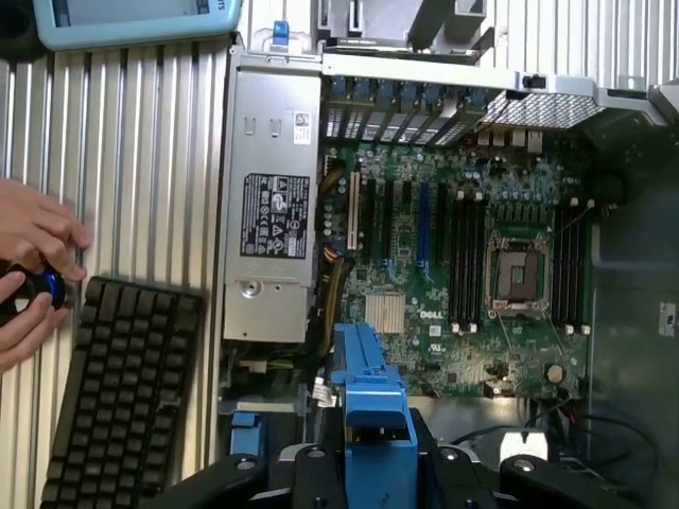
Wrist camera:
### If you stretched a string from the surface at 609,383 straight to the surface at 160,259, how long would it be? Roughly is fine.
Around 0.52 m.

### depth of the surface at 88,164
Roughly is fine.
0.47 m.

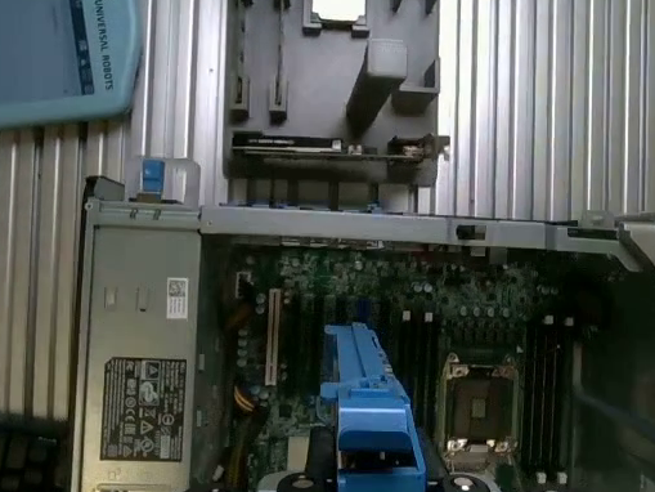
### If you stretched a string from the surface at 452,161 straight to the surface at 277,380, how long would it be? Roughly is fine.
Around 0.27 m.

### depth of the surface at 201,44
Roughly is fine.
0.49 m.

